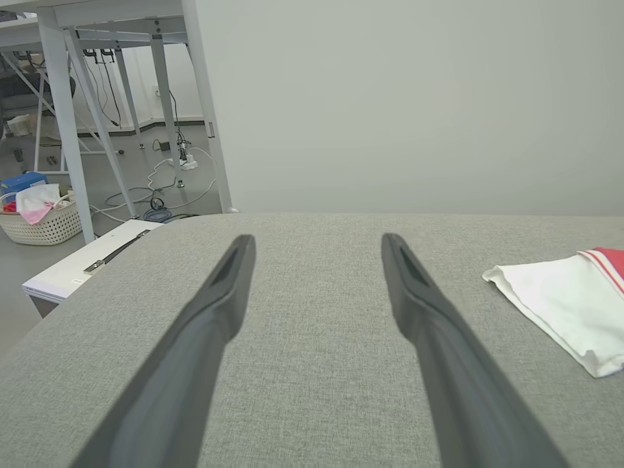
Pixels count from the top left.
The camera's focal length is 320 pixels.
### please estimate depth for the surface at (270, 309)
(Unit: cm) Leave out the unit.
30.3

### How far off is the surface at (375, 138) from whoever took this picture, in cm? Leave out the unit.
65.6

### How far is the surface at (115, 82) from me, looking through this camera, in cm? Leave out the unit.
228.1

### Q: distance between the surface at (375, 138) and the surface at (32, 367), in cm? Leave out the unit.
63.0

